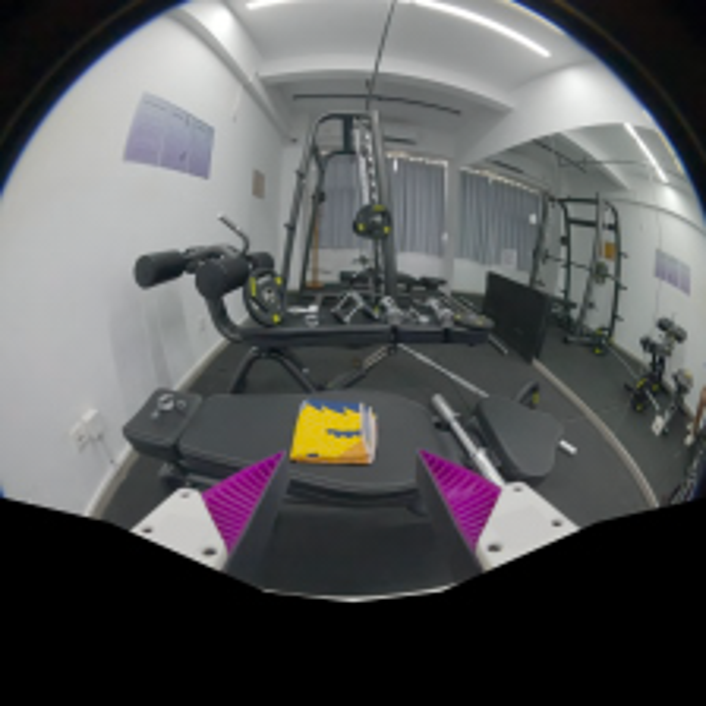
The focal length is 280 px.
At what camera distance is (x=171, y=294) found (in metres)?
1.437

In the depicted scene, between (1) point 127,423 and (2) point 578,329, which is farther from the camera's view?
(2) point 578,329

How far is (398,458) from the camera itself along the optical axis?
0.585 metres

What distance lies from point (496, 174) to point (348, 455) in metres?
5.824

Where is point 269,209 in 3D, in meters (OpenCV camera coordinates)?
(-1.146, -1.946, 3.291)

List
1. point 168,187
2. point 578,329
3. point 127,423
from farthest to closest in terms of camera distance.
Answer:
1. point 578,329
2. point 168,187
3. point 127,423

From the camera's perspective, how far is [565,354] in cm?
261.6

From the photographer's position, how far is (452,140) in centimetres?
353.5

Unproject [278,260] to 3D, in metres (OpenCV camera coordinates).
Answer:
(-1.202, -1.485, 4.179)

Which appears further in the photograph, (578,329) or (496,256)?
(496,256)

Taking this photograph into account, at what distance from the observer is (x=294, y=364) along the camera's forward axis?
4.348ft

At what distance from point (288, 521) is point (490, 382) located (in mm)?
1787

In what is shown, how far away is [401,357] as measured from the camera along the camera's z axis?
235.4 centimetres

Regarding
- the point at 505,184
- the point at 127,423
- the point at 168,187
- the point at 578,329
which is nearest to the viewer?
the point at 127,423

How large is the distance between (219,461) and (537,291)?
9.130 ft

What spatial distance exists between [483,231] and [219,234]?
4.772 meters

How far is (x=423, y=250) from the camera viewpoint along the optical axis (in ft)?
15.920

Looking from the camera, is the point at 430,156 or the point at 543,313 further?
the point at 430,156

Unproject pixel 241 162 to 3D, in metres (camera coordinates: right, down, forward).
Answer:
(-1.092, -1.845, 2.035)

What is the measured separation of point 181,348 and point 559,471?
244.6 centimetres

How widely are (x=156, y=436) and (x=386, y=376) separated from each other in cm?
166.0

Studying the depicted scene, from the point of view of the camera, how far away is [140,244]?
3.339 ft

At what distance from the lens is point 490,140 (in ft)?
8.485
